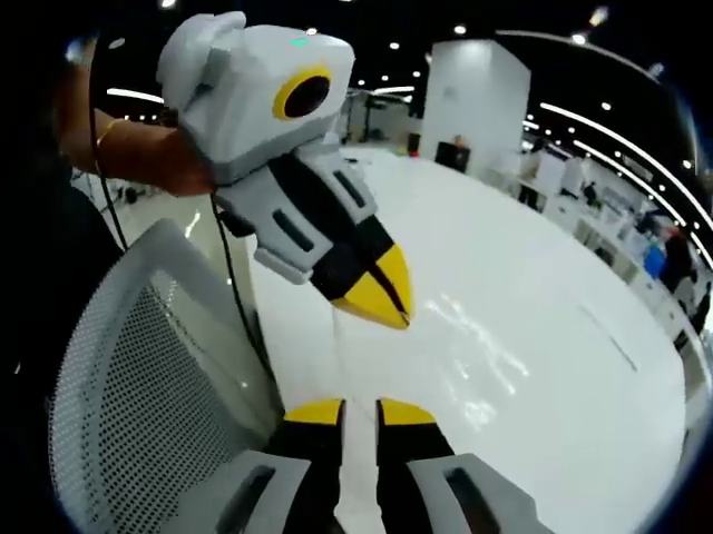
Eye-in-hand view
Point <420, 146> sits 103.2 in from the camera.
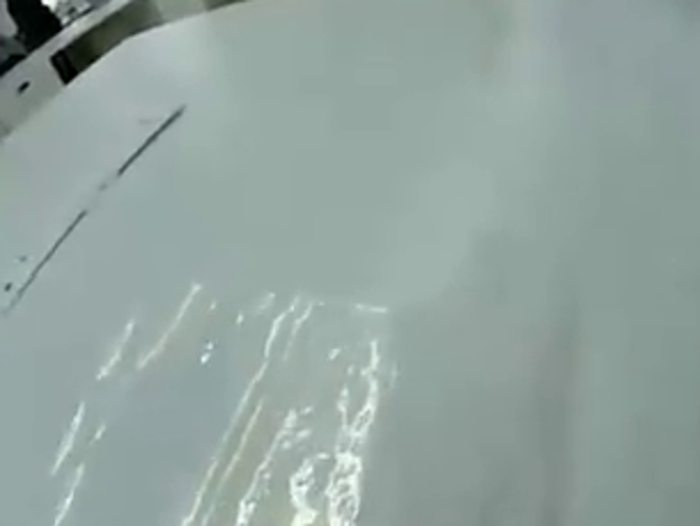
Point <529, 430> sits 6.6 in from the camera.
